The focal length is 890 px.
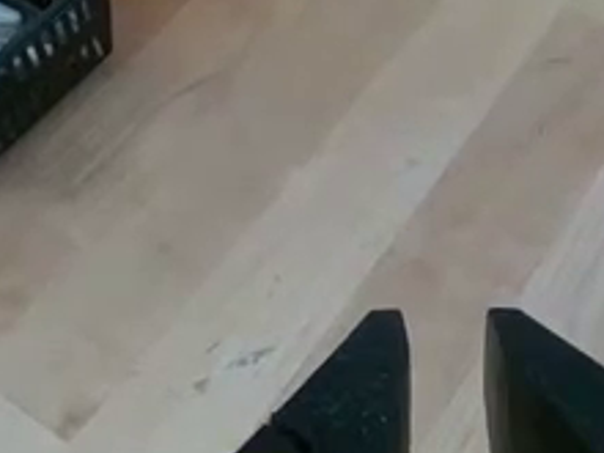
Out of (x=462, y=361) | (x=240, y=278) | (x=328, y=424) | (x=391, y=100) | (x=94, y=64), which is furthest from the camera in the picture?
(x=94, y=64)

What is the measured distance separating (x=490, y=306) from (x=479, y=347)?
0.015 m

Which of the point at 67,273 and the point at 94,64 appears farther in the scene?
the point at 94,64

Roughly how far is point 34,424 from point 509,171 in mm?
184

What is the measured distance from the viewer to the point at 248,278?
313 millimetres

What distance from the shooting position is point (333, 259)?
312mm

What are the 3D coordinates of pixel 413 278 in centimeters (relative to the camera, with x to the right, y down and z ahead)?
(3.8, 1.8, 30.4)

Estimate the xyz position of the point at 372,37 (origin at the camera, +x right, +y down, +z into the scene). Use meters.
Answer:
(0.029, -0.078, 0.364)

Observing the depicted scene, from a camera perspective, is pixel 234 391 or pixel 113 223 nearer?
pixel 234 391

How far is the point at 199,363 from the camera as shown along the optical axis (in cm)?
29.8

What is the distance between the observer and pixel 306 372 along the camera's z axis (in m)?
0.292

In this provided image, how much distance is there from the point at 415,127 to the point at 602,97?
0.239ft

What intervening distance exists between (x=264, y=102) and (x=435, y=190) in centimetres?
7.9

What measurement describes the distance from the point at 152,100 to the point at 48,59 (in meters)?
0.043

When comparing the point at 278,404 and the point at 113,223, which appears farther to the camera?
the point at 113,223

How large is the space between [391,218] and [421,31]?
90mm

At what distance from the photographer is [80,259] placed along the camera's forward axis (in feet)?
1.068

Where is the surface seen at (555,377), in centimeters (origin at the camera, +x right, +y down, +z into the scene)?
(2.4, 1.4, 8.4)

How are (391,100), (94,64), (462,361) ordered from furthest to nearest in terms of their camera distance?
1. (94,64)
2. (391,100)
3. (462,361)

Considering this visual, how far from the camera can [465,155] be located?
328 mm

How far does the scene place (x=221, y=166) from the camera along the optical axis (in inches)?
13.35

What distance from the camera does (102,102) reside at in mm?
363

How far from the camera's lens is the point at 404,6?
37.0 cm
